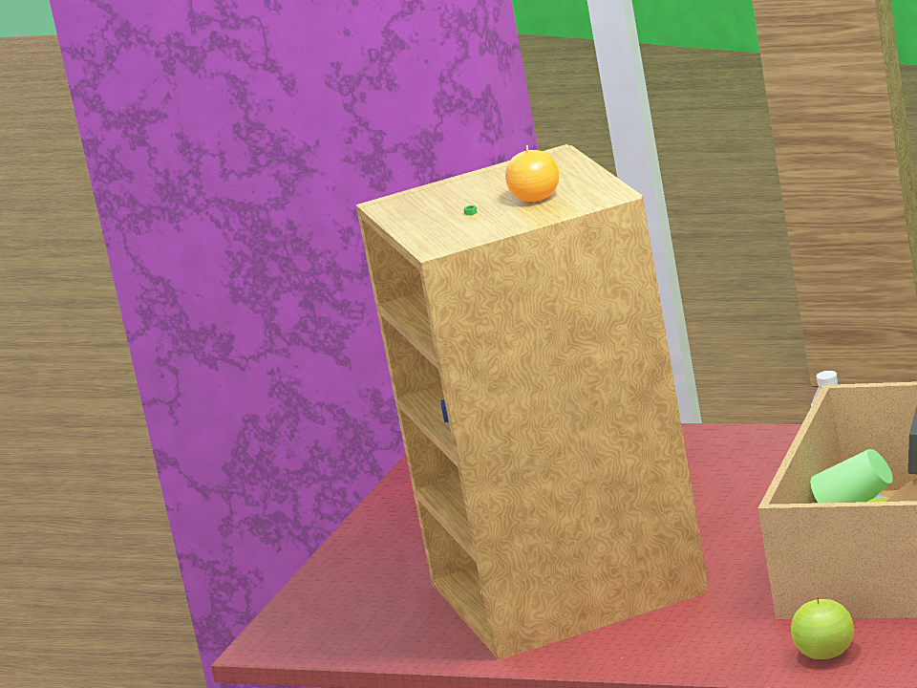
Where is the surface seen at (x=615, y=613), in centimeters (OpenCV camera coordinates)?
(21.9, 37.6, 496.0)

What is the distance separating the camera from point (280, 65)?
5.771m

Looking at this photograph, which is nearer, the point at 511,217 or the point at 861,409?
the point at 511,217

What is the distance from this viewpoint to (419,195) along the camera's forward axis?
4.948m

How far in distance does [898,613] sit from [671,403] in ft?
1.378

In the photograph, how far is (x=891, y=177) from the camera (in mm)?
7003

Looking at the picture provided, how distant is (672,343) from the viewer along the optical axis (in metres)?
6.960

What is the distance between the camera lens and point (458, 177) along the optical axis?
16.366ft

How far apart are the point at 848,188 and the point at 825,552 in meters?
2.323

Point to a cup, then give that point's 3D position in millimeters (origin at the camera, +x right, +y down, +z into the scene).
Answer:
[853,480], at (554, 191, 4990)

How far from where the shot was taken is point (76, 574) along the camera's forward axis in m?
7.065

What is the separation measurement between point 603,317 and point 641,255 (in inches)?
3.88

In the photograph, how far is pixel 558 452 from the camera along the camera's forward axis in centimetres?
485.3

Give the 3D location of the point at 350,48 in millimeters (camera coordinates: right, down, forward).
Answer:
(-174, -474, 5706)

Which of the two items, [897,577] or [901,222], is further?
[901,222]

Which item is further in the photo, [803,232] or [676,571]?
[803,232]

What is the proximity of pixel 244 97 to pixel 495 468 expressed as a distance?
1.216 meters

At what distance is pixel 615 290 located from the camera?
4.807 metres
